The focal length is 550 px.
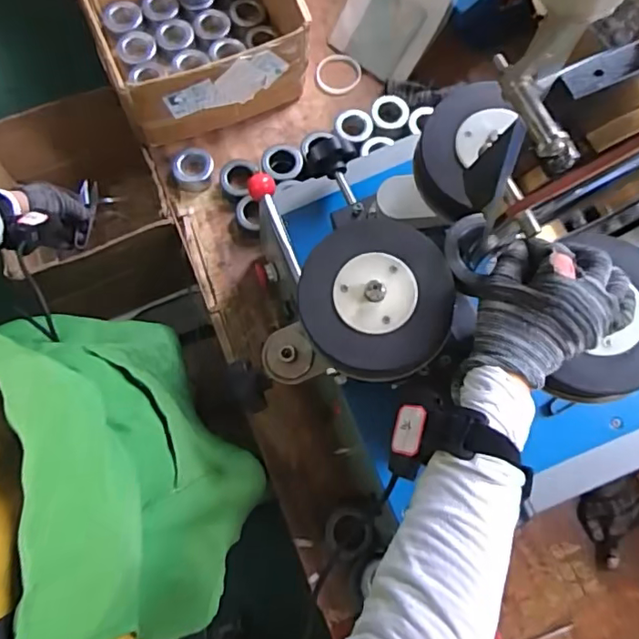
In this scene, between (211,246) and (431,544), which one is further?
(211,246)

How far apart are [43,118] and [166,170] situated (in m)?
0.272

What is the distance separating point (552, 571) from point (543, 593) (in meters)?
0.033

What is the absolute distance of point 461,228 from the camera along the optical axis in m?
0.475

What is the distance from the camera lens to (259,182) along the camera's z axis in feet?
1.964

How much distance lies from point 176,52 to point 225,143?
0.200 metres

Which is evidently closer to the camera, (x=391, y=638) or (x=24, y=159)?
(x=391, y=638)

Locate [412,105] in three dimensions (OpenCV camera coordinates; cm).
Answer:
(17.2, -39.8, 98.9)

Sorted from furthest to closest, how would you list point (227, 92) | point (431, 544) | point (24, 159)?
1. point (24, 159)
2. point (227, 92)
3. point (431, 544)

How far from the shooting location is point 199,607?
58.8 centimetres

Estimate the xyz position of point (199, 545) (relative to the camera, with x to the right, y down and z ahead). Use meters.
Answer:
(-0.122, 0.227, 0.566)

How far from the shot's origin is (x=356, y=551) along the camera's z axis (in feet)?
2.561

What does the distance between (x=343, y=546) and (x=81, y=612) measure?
21.99 inches

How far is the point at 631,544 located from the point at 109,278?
0.978m

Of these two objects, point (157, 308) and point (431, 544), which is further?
point (157, 308)

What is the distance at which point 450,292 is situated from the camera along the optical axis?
0.471m

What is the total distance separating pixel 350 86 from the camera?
1.003 meters

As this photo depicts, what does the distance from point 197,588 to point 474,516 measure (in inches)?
13.28

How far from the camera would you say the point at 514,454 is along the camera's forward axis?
386mm

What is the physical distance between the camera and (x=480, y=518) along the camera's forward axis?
0.355m

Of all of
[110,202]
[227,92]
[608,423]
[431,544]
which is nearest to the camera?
[431,544]

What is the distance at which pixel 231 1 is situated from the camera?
1001mm

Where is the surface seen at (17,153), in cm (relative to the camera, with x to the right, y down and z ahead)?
(-58.5, -32.3, 102.8)
